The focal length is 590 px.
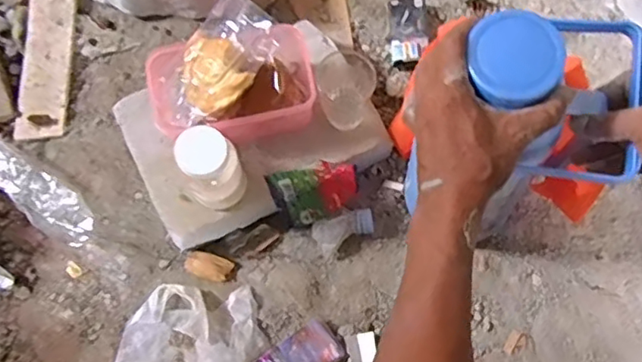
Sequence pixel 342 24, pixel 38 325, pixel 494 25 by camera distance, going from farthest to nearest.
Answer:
pixel 342 24 → pixel 38 325 → pixel 494 25

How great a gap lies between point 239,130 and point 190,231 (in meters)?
0.136

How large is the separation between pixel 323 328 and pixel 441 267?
0.376 metres

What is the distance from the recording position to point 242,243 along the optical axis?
780mm

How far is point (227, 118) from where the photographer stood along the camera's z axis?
70.2cm

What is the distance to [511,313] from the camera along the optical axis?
2.337 ft

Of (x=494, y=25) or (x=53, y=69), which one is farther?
(x=53, y=69)

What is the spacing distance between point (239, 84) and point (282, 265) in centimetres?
24.1

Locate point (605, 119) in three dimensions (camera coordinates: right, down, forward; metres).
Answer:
(0.228, -0.049, 0.459)

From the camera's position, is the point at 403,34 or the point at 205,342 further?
the point at 403,34

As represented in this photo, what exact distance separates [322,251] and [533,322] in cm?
28.2

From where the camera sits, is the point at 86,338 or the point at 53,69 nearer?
the point at 86,338

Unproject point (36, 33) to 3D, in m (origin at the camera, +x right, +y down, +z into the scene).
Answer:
(-0.408, -0.211, 0.902)

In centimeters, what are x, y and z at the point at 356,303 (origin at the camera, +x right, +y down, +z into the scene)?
(4.7, 15.9, 74.6)

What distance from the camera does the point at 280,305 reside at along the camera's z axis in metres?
0.746

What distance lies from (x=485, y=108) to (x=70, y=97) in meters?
0.647

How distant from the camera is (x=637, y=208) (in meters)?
0.731

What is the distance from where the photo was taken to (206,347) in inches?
27.16

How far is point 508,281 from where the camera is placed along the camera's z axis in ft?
2.368

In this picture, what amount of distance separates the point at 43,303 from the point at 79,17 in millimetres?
419

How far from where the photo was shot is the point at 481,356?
0.699 meters

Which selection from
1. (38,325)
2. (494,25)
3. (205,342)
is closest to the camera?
(494,25)

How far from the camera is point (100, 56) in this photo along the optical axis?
0.883m
